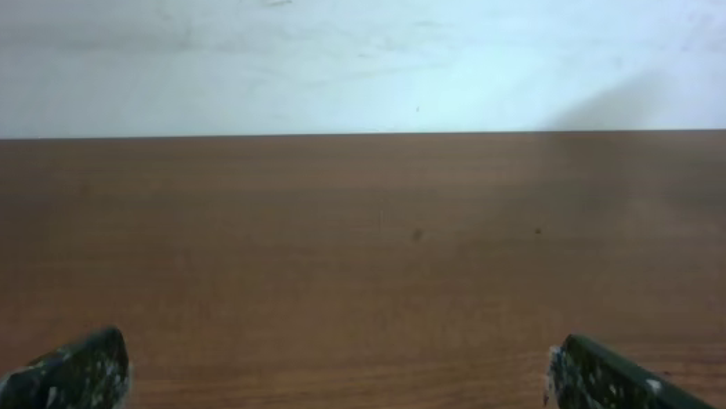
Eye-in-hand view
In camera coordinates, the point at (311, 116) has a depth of 60.9 centimetres.
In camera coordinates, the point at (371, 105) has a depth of 60.7 centimetres.
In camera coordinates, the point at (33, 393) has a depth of 6.6 centimetres.
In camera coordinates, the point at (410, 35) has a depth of 56.5 centimetres.
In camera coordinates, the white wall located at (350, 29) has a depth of 55.6 centimetres.
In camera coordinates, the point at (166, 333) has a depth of 31.5 centimetres.
